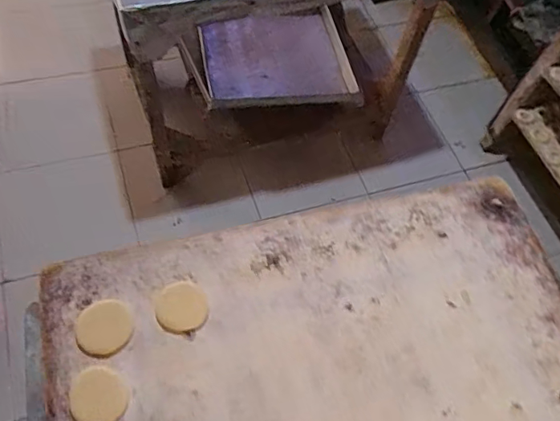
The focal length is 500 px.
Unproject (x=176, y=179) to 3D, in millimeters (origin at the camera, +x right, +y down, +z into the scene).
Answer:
(-365, -108, 1753)

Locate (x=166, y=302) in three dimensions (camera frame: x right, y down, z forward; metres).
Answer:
(-0.127, 0.102, 0.557)

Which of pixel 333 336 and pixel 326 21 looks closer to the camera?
pixel 333 336

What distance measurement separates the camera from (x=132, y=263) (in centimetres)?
57.6

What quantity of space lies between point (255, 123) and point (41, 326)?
128.6 cm

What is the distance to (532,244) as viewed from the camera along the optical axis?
2.093 feet

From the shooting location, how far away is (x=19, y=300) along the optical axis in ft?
4.924

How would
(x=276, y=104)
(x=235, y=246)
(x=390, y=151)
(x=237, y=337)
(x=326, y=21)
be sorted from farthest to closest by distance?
(x=390, y=151)
(x=276, y=104)
(x=326, y=21)
(x=235, y=246)
(x=237, y=337)

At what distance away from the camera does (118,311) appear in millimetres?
545

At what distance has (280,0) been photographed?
1205 millimetres

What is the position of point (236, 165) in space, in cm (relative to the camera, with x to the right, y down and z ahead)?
(-15.8, -16.4, 180.9)

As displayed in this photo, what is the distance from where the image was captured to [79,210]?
180.6 cm

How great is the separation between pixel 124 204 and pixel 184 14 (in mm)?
843

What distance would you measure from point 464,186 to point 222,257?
0.340 meters

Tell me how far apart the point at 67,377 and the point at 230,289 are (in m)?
0.189

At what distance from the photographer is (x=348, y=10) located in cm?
229.1

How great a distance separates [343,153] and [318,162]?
10.4 cm

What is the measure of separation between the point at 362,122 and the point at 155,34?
2.988ft

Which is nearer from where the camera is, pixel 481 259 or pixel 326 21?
pixel 481 259

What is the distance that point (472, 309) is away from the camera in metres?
0.582

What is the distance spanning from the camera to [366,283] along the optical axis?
589 mm

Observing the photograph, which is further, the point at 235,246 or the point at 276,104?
the point at 276,104

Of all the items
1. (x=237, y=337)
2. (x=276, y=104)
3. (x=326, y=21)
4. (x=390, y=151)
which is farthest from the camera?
(x=390, y=151)
